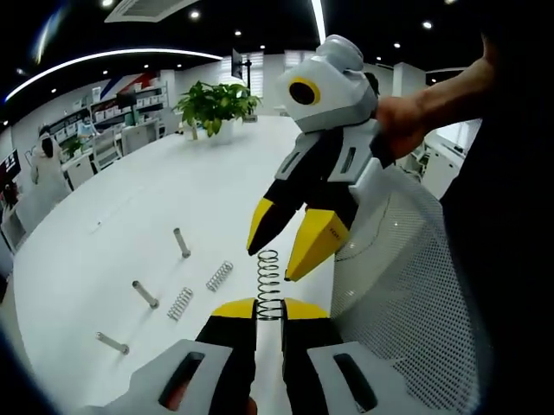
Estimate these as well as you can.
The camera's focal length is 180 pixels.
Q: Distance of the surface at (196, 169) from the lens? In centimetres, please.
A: 58.5 centimetres
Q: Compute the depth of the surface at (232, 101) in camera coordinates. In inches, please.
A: 26.6 inches
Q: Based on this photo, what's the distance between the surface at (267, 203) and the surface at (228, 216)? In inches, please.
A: 9.4 inches
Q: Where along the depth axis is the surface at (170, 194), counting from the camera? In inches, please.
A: 17.8 inches
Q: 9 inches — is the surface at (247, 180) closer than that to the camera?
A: no
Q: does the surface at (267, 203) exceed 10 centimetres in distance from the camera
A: yes
